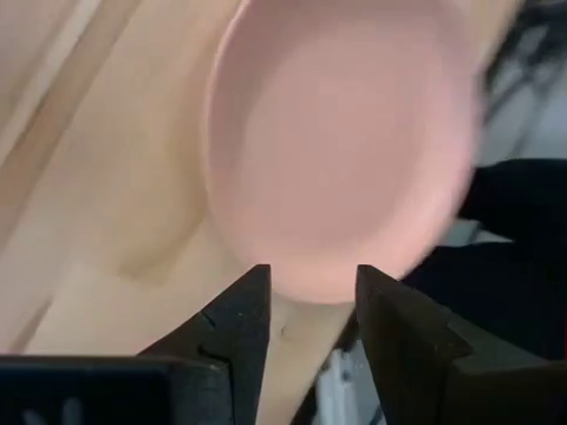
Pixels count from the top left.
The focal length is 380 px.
Operator: Of point (194, 189) and point (360, 276), is the latter farther from the camera?
1: No
2: Yes
Robot: 1
Operator: distance camera point (254, 33)
1: 73 mm
2: 201 mm
3: 121 mm
Robot: 2
Operator: Tell me if point (59, 19) is farther away than point (428, 319).
1: Yes
2: No
Robot: 1
Operator: Find the distance between point (340, 58) and point (428, 319).
1: 114 mm
2: 65 mm
3: 199 mm
Robot: 3
Operator: Estimate the depth separation of point (340, 58) relative to point (88, 87).
1: 33 mm
2: 17 mm
3: 66 mm
Robot: 3
